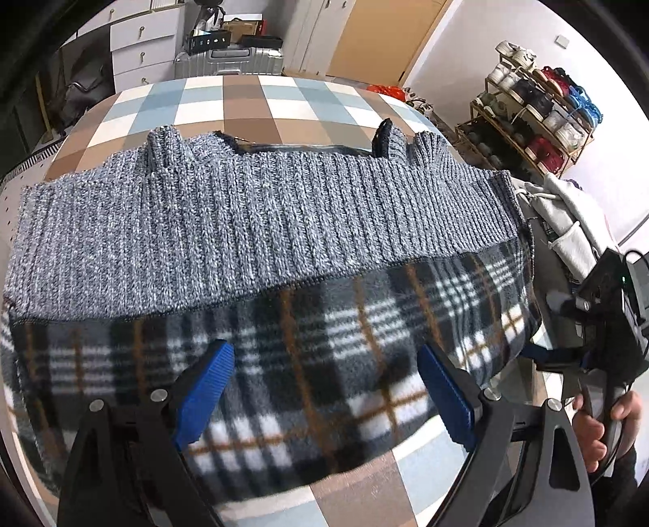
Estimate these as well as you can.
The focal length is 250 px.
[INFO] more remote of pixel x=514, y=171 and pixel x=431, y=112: Pixel x=431, y=112
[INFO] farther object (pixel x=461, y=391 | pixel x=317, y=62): Pixel x=317, y=62
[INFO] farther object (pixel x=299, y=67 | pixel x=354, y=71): Pixel x=354, y=71
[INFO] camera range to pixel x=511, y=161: 94.9 cm
